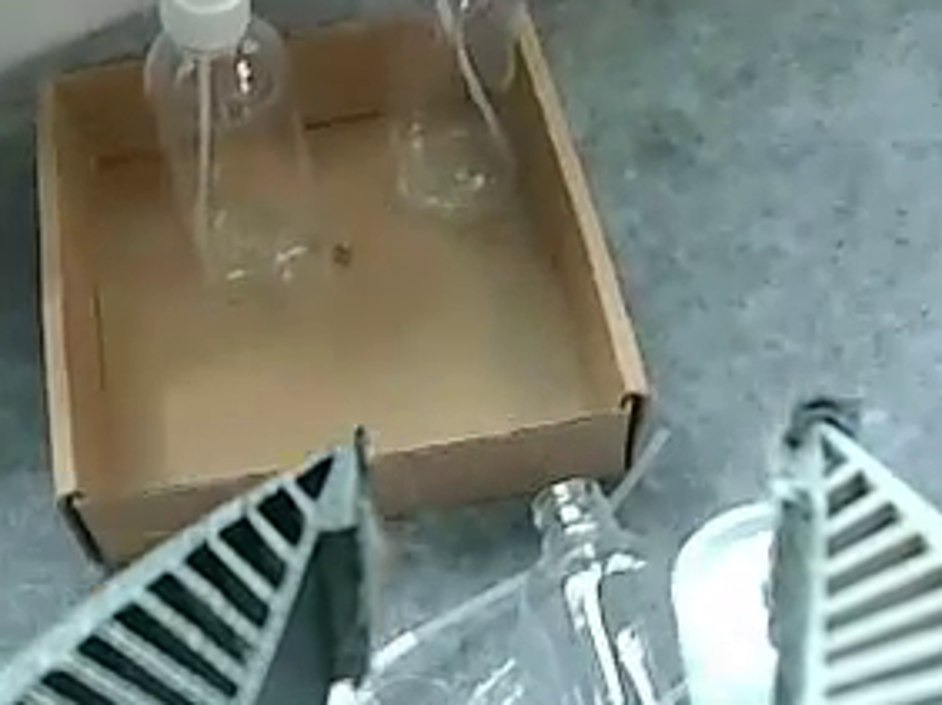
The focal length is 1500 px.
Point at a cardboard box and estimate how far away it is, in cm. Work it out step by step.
Position in the image: (482, 349)
Opposite edges: (45, 326), (598, 231)
Apparent size = sqrt((598 - 45)**2 + (326 - 231)**2) = 561 px
True size ~ 14.7 cm
Depth = focal length * true size / apparent size = 1500 * 14.7 / 561 = 39.3 cm
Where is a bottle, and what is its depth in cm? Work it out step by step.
Position in the image: (222, 65)
Opposite edges: (153, 102), (288, 77)
Apparent size = sqrt((288 - 153)**2 + (102 - 77)**2) = 137 px
True size ~ 3.7 cm
Depth = focal length * true size / apparent size = 1500 * 3.7 / 137 = 40.5 cm
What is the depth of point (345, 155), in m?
0.459
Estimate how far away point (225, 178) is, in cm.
42.4
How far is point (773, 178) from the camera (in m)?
0.444
